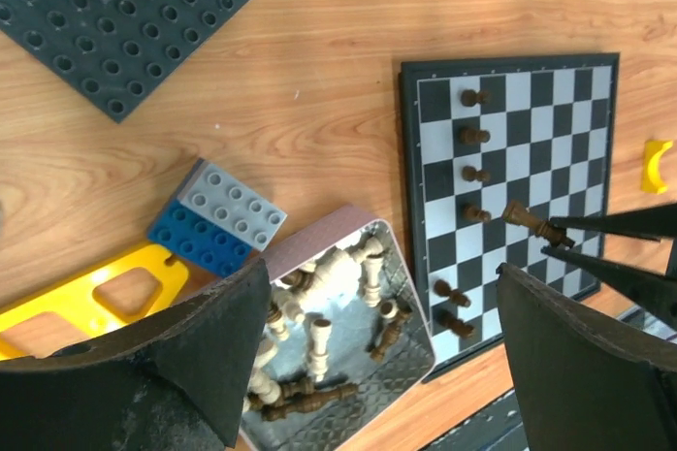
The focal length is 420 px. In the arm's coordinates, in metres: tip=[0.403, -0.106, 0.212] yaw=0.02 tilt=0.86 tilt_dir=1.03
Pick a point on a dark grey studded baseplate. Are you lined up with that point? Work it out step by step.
Dark grey studded baseplate: pixel (113, 34)
Spot straight below the gripper: (258, 208)
Gap right in the image ≈ -0.074 m
Gap up in the image ≈ 0.106 m
Image right, in the arm's axes = (cos(yaw), sin(yaw)) = (cos(0.02), sin(0.02)) = (1.000, 0.020)
Image up, in the arm's axes = (-sin(yaw), cos(yaw)) = (-0.020, 1.000)
Move = gap right × image right + gap up × image up = -0.074 × (1.000, 0.020) + 0.106 × (-0.020, 1.000) = (-0.076, 0.105) m
New position = tip + move = (0.403, -0.106) + (-0.076, 0.105) = (0.327, -0.001) m
Length of the move = √((-0.076)² + 0.105²) = 0.130 m
Lined up (within 0.02 m)? 0.130 ≥ 0.02, so no
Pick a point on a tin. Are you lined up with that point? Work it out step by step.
Tin: pixel (410, 360)
Spot straight below the gripper: (258, 208)
Gap right in the image ≈ 0.151 m
Gap up in the image ≈ -0.168 m
Image right, in the arm's axes = (cos(yaw), sin(yaw)) = (cos(0.02), sin(0.02)) = (1.000, 0.020)
Image up, in the arm's axes = (-sin(yaw), cos(yaw)) = (-0.020, 1.000)
Move = gap right × image right + gap up × image up = 0.151 × (1.000, 0.020) + (-0.168) × (-0.020, 1.000) = (0.154, -0.165) m
New position = tip + move = (0.403, -0.106) + (0.154, -0.165) = (0.557, -0.271) m
Length of the move = √(0.154² + (-0.165)²) = 0.226 m
Lined up (within 0.02 m)? 0.226 ≥ 0.02, so no
